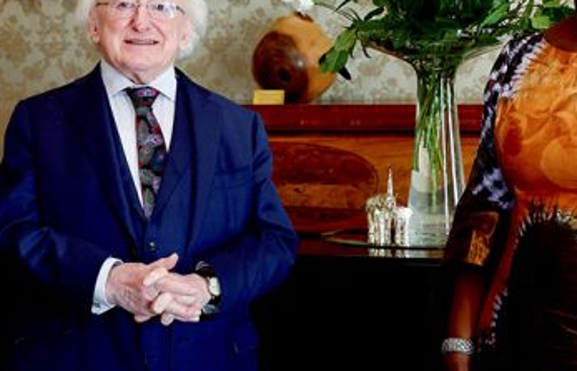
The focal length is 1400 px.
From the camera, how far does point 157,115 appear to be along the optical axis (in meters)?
2.64

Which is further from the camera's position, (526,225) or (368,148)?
(368,148)

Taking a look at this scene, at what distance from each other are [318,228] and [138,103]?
4.50 feet

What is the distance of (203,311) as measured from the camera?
255 centimetres

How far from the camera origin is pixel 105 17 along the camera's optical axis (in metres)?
2.63

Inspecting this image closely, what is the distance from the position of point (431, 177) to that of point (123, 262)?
1048 mm

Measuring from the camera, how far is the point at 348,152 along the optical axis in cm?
413

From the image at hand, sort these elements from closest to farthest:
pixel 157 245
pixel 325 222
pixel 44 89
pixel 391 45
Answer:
pixel 157 245, pixel 391 45, pixel 325 222, pixel 44 89

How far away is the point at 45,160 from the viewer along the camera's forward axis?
260cm

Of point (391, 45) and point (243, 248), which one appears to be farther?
point (391, 45)

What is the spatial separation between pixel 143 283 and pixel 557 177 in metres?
0.79

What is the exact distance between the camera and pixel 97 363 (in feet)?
8.41

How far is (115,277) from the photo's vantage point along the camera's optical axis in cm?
247

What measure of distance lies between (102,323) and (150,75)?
1.53 feet

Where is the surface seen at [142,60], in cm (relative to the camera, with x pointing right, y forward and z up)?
(-27, 261, 23)

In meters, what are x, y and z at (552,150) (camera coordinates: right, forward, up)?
(0.38, 2.02, 0.05)

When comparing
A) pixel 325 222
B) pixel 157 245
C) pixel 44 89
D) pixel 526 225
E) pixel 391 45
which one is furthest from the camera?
pixel 44 89

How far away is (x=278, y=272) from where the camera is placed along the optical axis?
8.70 feet

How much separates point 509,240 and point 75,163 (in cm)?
87

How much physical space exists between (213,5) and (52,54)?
2.24 feet

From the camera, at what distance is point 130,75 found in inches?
104

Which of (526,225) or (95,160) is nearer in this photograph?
(526,225)

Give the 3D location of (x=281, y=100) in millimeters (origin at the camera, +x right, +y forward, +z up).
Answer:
(-21, 4459, 269)
